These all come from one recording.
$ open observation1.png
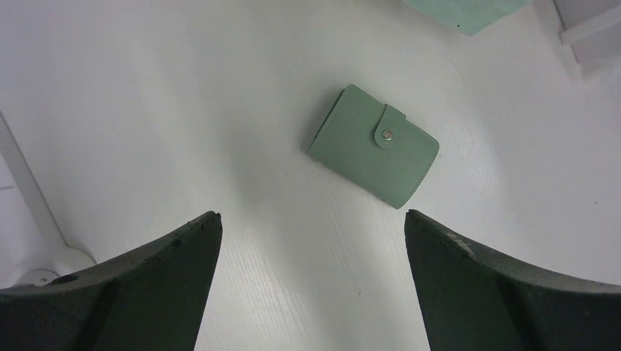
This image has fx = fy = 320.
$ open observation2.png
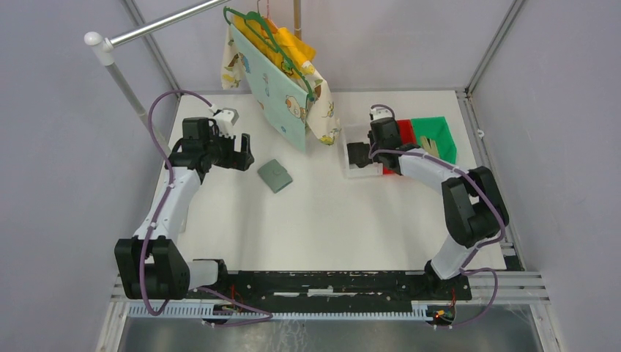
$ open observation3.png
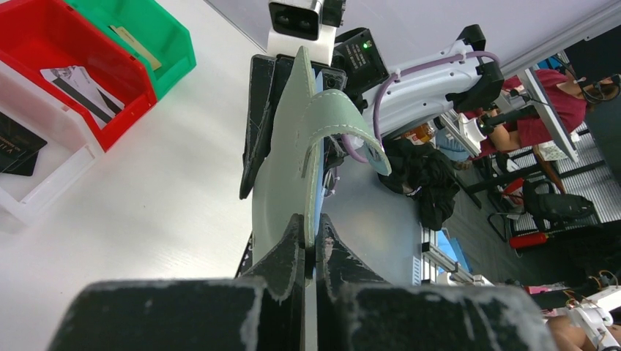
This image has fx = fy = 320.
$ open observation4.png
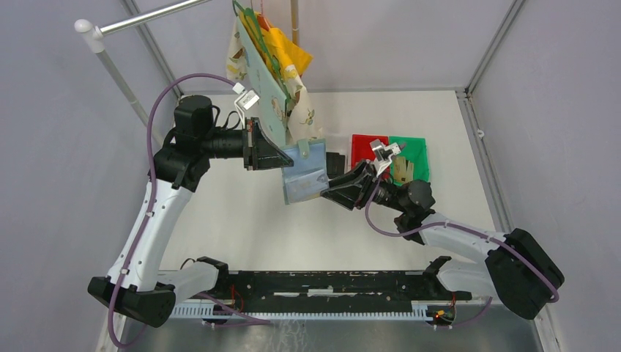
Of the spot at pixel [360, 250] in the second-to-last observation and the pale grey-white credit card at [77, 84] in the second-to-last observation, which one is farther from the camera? the spot at pixel [360, 250] in the second-to-last observation
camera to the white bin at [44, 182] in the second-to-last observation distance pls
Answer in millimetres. 353 mm
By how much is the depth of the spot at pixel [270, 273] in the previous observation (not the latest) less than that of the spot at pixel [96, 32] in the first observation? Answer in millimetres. 199 mm
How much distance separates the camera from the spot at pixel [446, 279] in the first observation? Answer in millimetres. 101 mm
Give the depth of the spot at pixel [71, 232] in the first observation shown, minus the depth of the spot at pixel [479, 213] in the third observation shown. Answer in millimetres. -3341 mm
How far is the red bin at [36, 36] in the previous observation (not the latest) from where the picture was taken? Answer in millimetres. 433 mm
